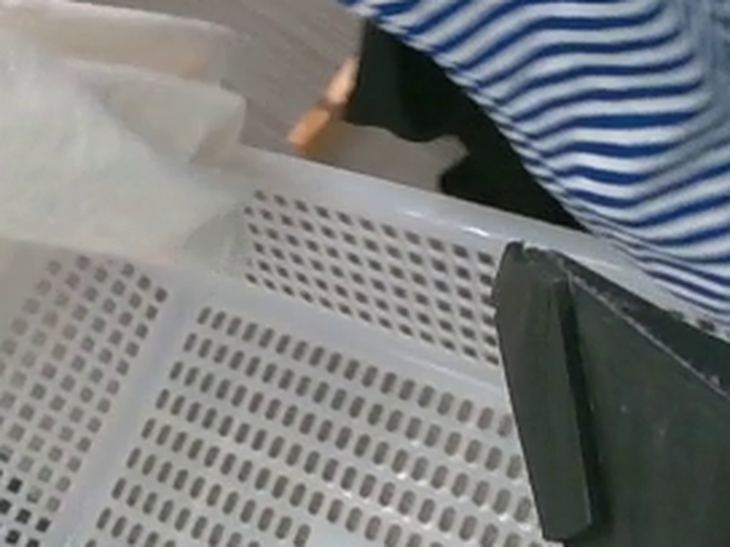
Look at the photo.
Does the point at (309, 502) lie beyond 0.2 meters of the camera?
Yes.
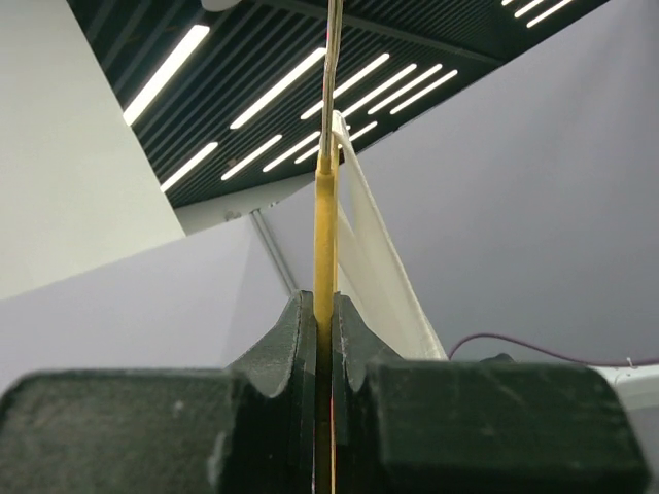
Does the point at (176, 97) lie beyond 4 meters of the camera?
No.
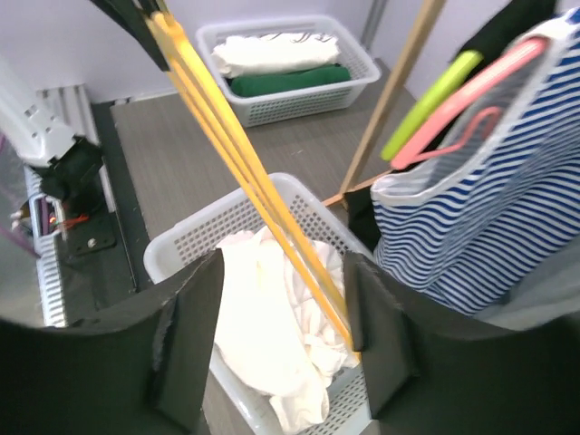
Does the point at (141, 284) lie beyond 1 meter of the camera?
No.
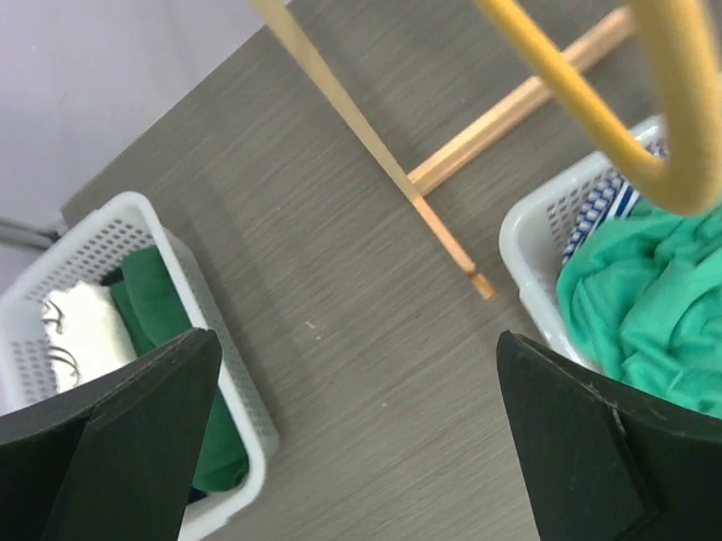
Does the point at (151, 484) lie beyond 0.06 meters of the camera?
Yes.
